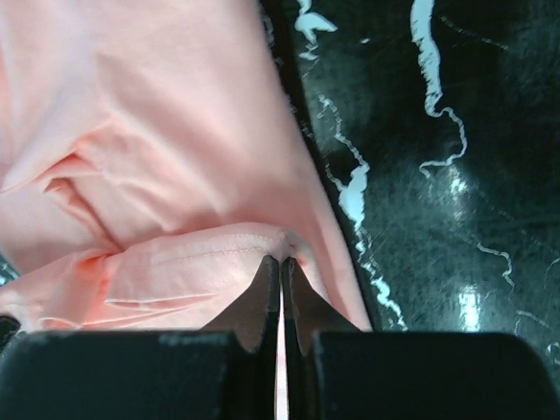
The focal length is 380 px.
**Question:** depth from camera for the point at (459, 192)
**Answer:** About 145 mm from the camera.

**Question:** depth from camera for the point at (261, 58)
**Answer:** About 139 mm from the camera.

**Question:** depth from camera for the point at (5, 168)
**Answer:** About 196 mm from the camera.

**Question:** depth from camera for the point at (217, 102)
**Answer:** About 151 mm from the camera.

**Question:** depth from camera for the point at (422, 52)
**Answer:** About 123 mm from the camera.

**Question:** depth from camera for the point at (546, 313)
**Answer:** About 161 mm from the camera.

